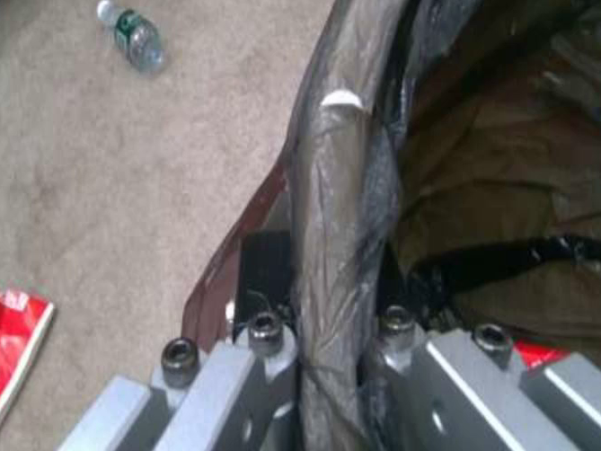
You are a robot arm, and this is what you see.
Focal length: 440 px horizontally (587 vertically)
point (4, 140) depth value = 66 cm
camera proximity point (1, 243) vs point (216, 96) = Point (1, 243)
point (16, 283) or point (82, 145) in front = Point (16, 283)
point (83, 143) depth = 66 cm
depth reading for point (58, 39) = 77 cm
